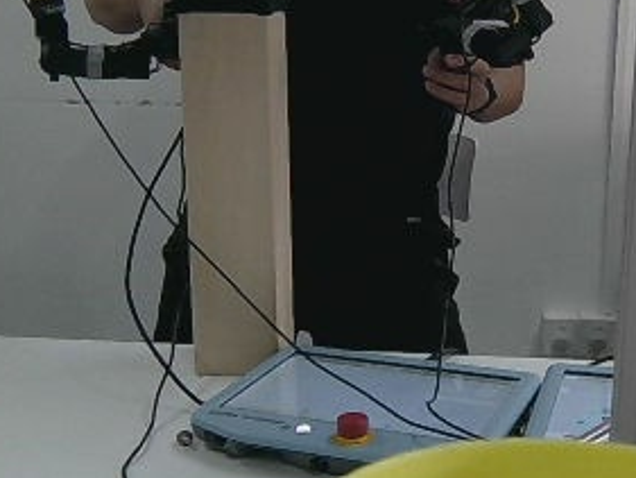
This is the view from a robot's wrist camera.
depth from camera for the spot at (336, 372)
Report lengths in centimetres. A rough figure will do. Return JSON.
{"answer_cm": 112}
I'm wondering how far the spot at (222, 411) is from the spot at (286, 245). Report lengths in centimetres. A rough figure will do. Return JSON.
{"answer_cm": 24}
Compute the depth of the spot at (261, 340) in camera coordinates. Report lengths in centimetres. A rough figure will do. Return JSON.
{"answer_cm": 119}
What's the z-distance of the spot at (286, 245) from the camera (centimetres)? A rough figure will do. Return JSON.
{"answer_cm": 121}
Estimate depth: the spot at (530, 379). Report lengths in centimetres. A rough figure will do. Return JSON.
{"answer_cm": 108}
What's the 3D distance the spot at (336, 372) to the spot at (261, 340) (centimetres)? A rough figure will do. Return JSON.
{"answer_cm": 11}
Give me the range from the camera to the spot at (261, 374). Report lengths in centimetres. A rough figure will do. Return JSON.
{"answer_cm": 112}
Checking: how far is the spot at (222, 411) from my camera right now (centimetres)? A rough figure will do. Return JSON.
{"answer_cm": 104}
